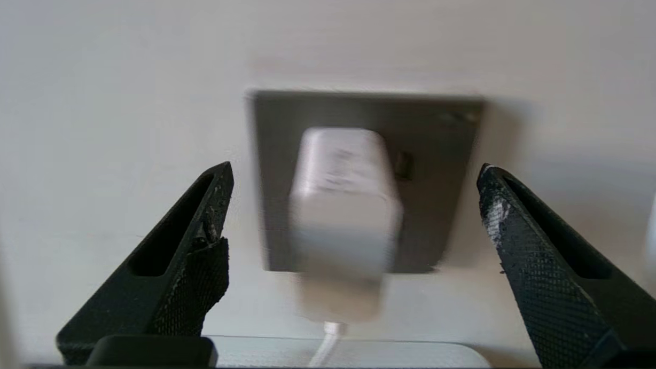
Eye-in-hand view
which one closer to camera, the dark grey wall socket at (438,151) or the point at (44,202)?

the dark grey wall socket at (438,151)

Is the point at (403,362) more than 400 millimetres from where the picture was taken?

no

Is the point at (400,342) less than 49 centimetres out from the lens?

yes

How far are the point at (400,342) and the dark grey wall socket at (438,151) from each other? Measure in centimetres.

13.1 centimetres

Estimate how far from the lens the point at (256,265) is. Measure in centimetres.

18.9 centimetres

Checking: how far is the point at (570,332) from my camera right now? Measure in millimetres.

77 millimetres

